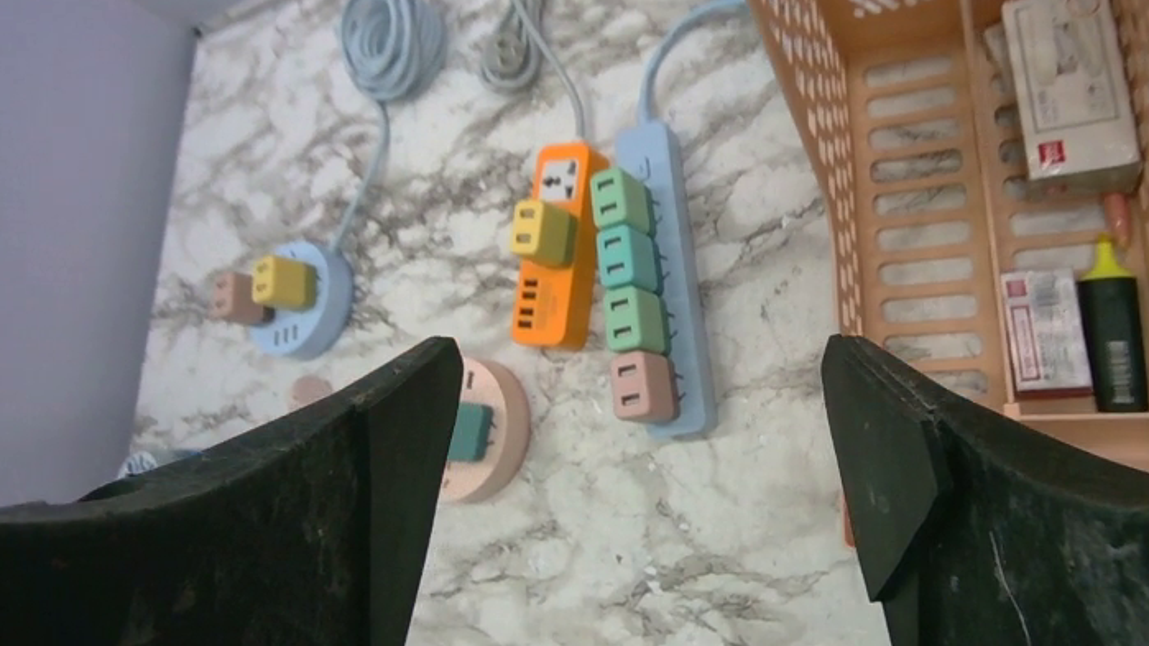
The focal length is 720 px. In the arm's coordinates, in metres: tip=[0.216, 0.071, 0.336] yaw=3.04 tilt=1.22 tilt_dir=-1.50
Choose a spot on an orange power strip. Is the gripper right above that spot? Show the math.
Orange power strip: at (551, 308)
Where the gripper would land: (888, 438)
Error right in the picture: about -0.228 m
Error up in the picture: about 0.099 m
Picture right, in the arm's axes = (cos(yaw), sin(yaw)) = (cos(3.04), sin(3.04)) = (-0.995, 0.101)
Picture up, in the arm's axes = (-sin(yaw), cos(yaw)) = (-0.101, -0.995)
Move = error right * picture right + error up * picture up = -0.228 * (-0.995, 0.101) + 0.099 * (-0.101, -0.995) = (0.217, -0.122) m
New position = tip + move = (0.216, 0.071) + (0.217, -0.122) = (0.433, -0.051) m
Length of the move = sqrt(0.217^2 + (-0.122)^2) = 0.249 m
Lined up (within 0.02 m)? 0.249 >= 0.02, so no
